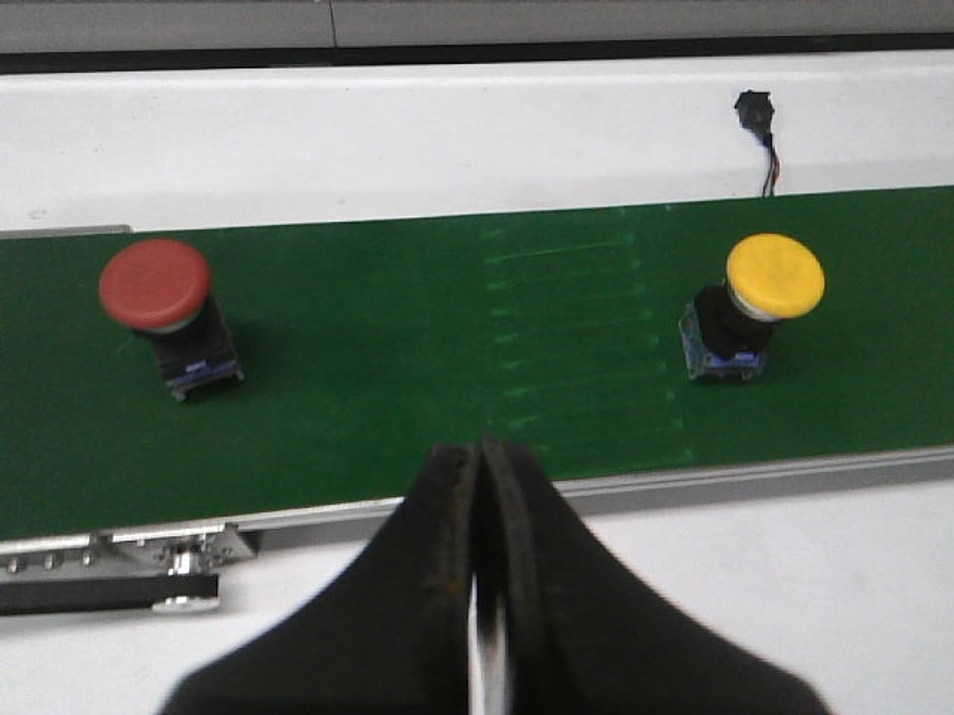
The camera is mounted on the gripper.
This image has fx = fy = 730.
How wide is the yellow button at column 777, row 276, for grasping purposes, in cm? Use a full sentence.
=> In reality, the yellow button at column 777, row 276 is 3.7 centimeters wide.
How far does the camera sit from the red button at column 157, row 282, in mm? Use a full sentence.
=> The distance between the lens and the red button at column 157, row 282 is 268 millimeters.
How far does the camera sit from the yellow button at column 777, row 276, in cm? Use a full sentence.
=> In this image, the depth of the yellow button at column 777, row 276 is roughly 28.4 centimeters.
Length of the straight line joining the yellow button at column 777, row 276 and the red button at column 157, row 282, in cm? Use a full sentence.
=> The real-world distance between the yellow button at column 777, row 276 and the red button at column 157, row 282 is approximately 23.3 centimeters.
